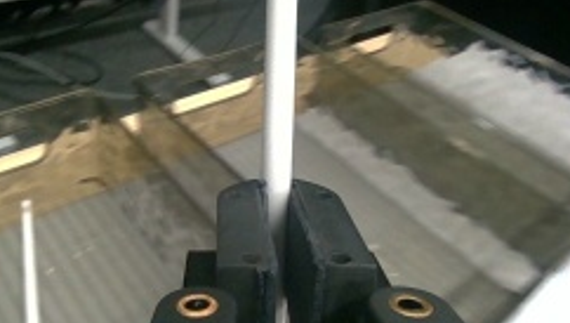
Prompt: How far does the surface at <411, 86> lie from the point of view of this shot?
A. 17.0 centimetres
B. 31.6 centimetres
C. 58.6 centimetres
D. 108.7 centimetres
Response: C

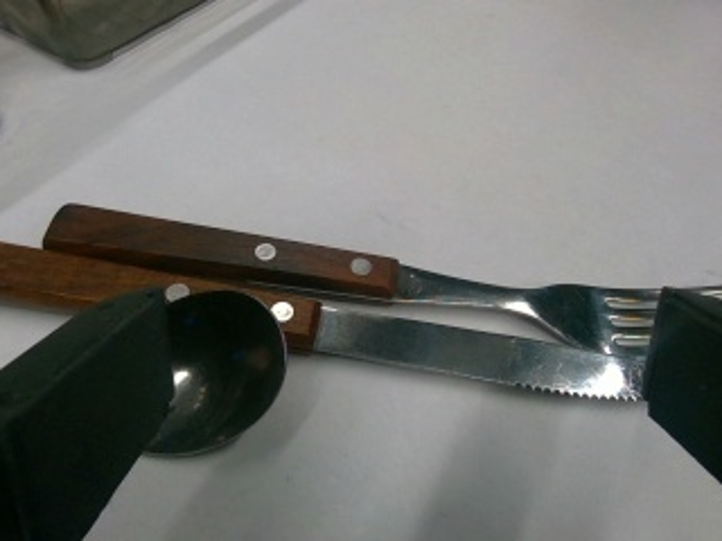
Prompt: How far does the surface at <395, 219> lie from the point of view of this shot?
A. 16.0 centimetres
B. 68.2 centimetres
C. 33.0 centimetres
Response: A

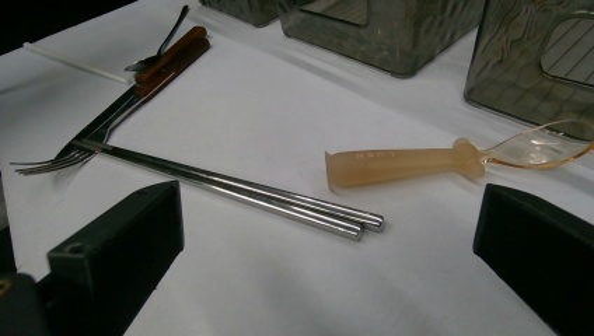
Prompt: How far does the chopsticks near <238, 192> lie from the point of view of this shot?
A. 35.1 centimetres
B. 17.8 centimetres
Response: B

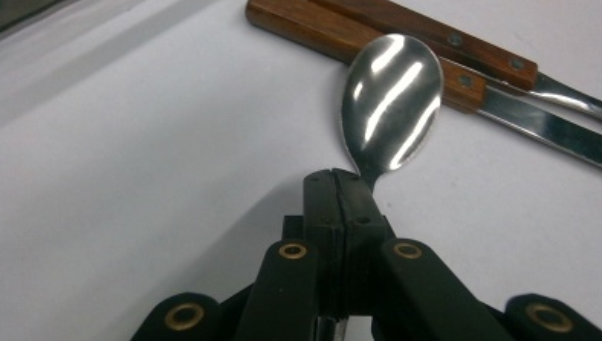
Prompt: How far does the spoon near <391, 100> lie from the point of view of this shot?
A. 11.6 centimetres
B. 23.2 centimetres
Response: A

